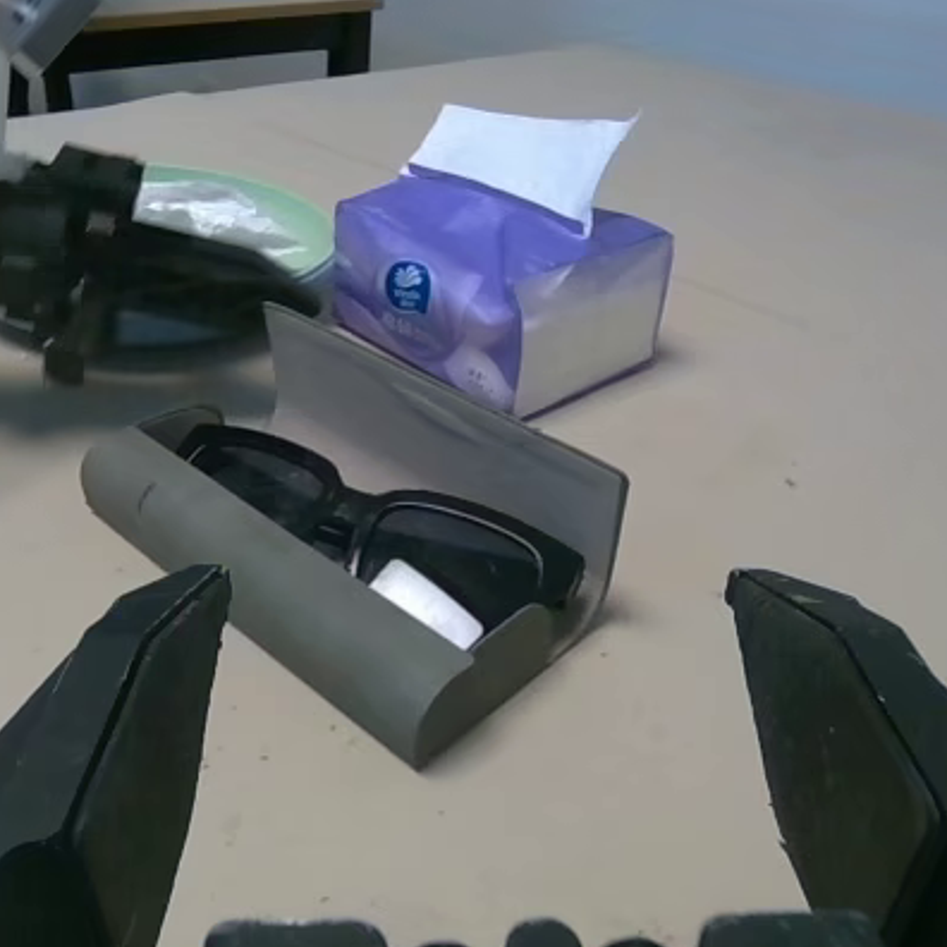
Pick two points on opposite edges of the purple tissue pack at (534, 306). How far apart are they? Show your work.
Real size ≈ 14.6 cm
Opposite edges: (335, 262), (657, 334)
Apparent size = sqrt((657 - 335)^2 + (334 - 262)^2) = 330 px
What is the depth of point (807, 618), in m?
0.102
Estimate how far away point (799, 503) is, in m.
0.341
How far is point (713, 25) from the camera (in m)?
1.498
